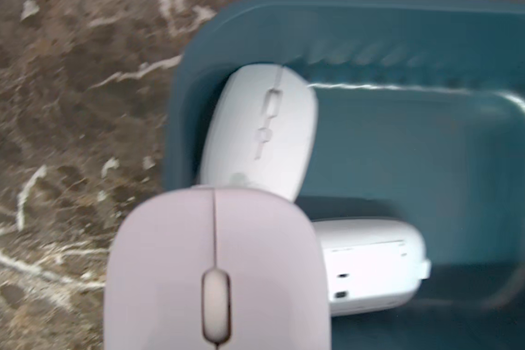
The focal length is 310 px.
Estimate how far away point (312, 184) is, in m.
0.199
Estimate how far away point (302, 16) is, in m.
0.140
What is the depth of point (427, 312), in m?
0.206
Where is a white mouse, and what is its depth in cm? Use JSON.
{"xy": [261, 133], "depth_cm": 17.3}
